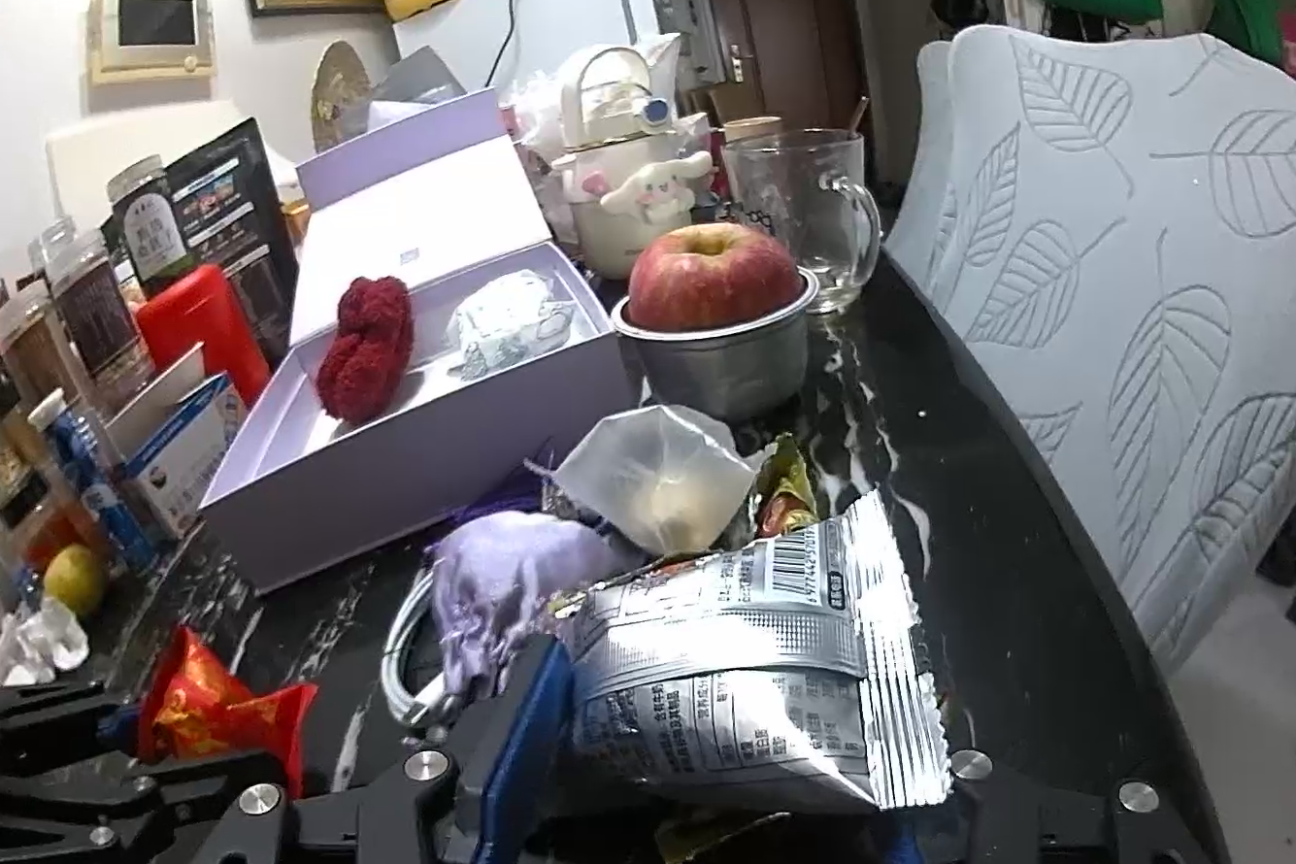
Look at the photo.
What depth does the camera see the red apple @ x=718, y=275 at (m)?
0.231

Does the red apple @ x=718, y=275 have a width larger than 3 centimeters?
Yes.

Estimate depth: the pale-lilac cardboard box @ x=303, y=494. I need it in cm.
22.9

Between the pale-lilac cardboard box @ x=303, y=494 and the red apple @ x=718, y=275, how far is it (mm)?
207

